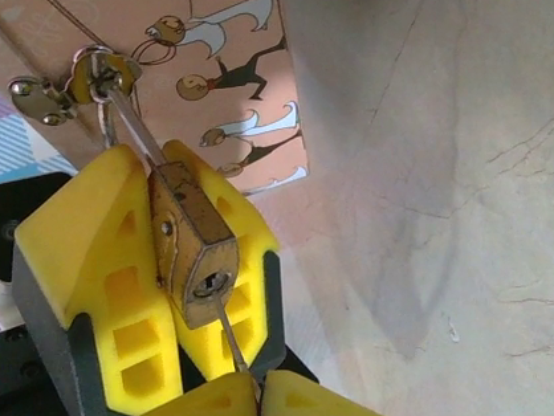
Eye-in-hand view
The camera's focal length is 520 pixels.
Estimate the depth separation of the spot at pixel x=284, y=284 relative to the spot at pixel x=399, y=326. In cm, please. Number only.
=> 27.8
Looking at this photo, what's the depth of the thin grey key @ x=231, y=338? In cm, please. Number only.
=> 12.8
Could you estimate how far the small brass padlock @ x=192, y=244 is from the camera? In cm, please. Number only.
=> 10.3
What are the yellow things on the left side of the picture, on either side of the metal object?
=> Yellow gripper fingers
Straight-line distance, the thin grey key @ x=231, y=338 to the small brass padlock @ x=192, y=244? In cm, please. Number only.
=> 3.5
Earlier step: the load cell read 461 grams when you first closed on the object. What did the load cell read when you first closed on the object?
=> The load cell read 461 grams.
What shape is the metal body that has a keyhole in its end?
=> It is a long block with flat sides and angled edges.
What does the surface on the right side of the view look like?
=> It is a pale, greyish surface with thin, crack-like lines running across it.
